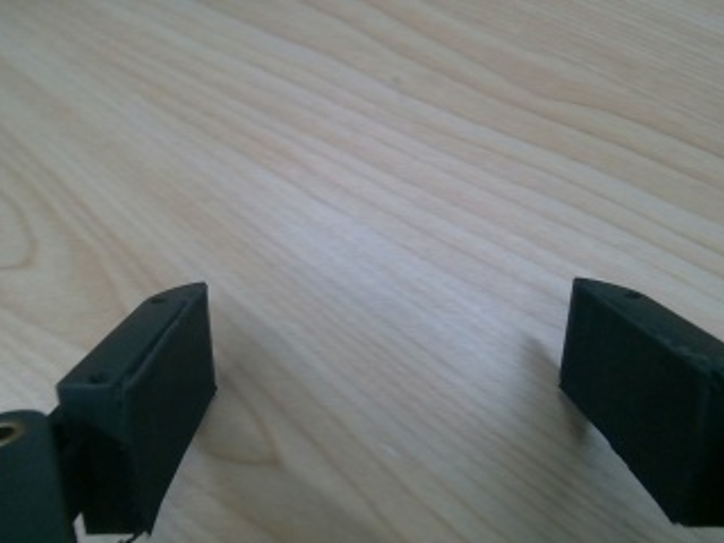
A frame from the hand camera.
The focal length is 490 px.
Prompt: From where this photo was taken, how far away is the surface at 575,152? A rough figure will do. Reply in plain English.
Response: Depth: 13 centimeters.

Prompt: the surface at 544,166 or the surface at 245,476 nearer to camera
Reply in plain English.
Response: The surface at 245,476 is closer.

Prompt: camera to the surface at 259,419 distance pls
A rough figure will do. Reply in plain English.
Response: Roughly 10 centimeters from the viewpoint.

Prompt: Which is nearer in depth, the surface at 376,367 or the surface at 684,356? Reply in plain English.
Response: The surface at 684,356 is closer.

